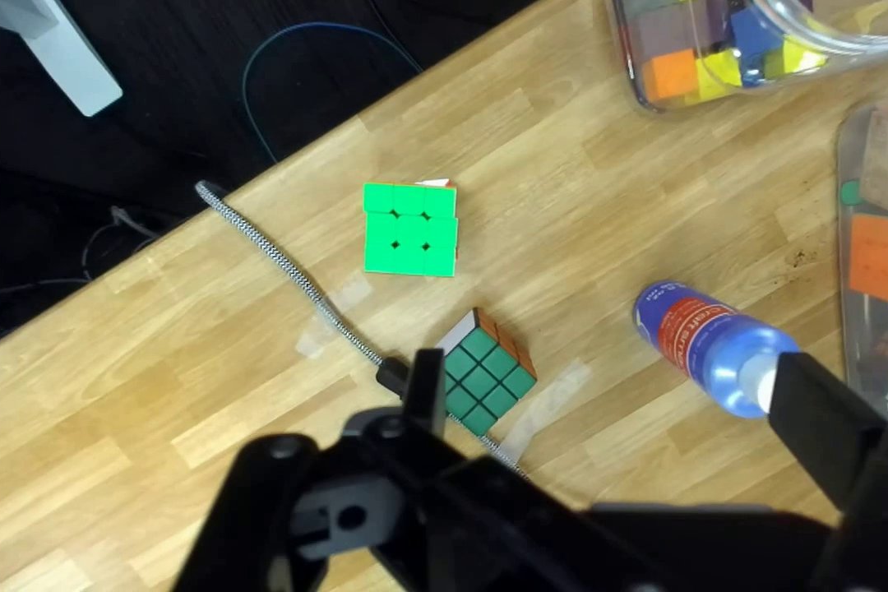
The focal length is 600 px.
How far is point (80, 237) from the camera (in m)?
1.086
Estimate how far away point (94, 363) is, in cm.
42.4
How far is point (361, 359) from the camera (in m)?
0.436
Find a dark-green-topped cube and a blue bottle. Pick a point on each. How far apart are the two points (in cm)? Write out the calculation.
Dark-green-topped cube: pixel (484, 376), depth ≈ 38.7 cm
Blue bottle: pixel (706, 345), depth ≈ 32.7 cm
Offset in the image plane ≈ 12.4 cm
Depth offset = 38.7 - 32.7 = 6.0 cm
Distance = √(offset in the image plane² + depth offset²) = √(12.4² + 6.0²) = 13.8 cm
